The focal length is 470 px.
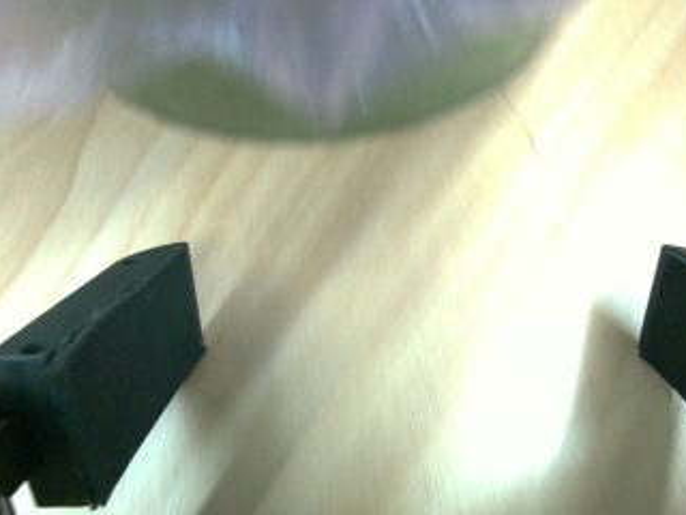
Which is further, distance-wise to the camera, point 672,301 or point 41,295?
point 41,295

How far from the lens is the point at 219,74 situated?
13.1 cm

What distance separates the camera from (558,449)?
85 mm

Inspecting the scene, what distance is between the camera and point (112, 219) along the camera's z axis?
0.114 metres

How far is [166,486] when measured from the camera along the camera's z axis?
3.50 inches

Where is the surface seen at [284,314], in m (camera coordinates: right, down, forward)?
(-0.012, 0.012, 0.101)

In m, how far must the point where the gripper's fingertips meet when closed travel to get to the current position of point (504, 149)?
0.041

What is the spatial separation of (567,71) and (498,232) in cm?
5.6

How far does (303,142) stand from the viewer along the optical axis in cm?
11.9

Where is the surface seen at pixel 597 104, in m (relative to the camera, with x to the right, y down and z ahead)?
(0.068, -0.041, 0.118)

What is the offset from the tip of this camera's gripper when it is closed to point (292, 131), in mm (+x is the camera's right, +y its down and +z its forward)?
(-32, -40, 9)

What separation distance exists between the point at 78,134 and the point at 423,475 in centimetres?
11.7

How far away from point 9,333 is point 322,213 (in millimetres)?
71

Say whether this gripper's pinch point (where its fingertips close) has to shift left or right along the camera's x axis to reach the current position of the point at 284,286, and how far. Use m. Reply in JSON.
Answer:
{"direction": "left", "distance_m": 0.032}

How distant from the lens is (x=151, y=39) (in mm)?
138

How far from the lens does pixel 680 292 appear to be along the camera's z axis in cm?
7.2

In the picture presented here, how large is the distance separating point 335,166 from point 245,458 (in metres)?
0.068

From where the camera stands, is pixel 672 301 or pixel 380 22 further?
pixel 380 22

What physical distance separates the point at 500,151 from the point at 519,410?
0.204 ft

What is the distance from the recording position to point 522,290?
0.098 m

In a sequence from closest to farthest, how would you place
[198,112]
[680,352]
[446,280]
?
[680,352] → [446,280] → [198,112]

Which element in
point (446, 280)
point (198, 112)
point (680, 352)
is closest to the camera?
point (680, 352)

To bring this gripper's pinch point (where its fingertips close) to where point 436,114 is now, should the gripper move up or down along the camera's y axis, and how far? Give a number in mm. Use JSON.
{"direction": "up", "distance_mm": 45}

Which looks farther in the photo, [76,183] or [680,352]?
[76,183]

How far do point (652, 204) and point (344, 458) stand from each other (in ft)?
0.297

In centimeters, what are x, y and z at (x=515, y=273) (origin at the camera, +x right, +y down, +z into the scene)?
(3.8, 0.4, 10.0)

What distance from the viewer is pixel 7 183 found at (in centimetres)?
12.1
